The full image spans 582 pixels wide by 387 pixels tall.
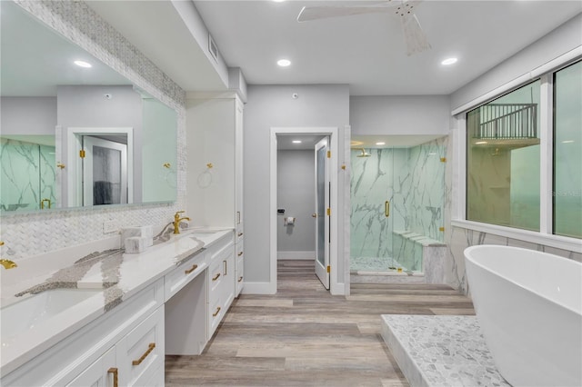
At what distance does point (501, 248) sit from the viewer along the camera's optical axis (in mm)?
2271

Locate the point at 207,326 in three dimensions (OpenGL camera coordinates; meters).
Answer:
(-0.67, -1.07, -2.14)

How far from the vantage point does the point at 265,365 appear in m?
2.02

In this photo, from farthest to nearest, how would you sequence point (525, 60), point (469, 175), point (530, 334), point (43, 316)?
point (469, 175)
point (525, 60)
point (530, 334)
point (43, 316)

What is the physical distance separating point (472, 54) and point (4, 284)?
3.89m

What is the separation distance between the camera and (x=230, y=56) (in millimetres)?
2725

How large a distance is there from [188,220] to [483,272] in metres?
2.46

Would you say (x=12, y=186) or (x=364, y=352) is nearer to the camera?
(x=12, y=186)

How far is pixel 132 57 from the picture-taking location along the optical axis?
6.73 feet

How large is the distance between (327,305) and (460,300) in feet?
5.47

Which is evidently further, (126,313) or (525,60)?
(525,60)

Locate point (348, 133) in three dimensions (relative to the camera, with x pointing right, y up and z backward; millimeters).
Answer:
(729, 752, -3363)

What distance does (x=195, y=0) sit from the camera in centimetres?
190

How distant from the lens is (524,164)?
270cm

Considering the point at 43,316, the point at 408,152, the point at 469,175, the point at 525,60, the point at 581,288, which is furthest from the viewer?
the point at 408,152

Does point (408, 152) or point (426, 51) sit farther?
point (408, 152)

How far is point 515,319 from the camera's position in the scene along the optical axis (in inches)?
58.6

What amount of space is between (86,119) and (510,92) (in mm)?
3844

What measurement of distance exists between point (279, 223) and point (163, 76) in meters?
3.32

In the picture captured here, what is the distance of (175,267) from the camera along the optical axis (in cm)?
151

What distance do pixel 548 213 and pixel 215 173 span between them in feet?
10.7

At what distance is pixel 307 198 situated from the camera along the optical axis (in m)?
5.20

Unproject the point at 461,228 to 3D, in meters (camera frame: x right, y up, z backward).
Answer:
(2.29, -0.47, -3.58)
